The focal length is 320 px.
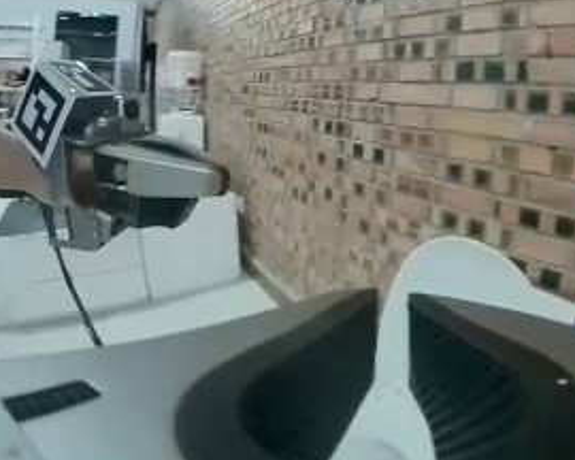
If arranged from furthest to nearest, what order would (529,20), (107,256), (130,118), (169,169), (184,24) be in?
(184,24) → (107,256) → (529,20) → (130,118) → (169,169)

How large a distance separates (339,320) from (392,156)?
0.827m

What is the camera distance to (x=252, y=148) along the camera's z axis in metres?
1.682

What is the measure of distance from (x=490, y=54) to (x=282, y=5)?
103.6 centimetres

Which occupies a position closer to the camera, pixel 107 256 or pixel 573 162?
pixel 573 162

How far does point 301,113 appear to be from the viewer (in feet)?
3.967

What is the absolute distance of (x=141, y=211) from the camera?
30.6cm

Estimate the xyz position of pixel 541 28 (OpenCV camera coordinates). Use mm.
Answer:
(474, -368, 395)

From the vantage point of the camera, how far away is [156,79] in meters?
3.084

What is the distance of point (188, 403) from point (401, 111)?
850 millimetres

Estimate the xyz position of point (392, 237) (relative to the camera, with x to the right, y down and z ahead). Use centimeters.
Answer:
(30.3, 3.0, 92.3)

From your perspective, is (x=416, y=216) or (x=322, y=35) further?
(x=322, y=35)

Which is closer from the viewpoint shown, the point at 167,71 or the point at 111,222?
the point at 111,222

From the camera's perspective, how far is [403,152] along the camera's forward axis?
0.804 metres

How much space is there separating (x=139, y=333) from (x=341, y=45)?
1.491m

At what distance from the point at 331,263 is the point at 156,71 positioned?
9.764 ft

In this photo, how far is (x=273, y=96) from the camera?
1.385 m

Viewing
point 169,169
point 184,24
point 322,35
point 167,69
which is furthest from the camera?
point 184,24

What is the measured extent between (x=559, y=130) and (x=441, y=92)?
0.979ft

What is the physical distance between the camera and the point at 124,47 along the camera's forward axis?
14.331ft

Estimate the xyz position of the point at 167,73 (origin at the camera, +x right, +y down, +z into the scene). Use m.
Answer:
(-0.945, -1.086, 2.229)

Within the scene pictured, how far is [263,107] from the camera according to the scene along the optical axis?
1501mm

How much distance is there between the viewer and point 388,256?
95.9 centimetres
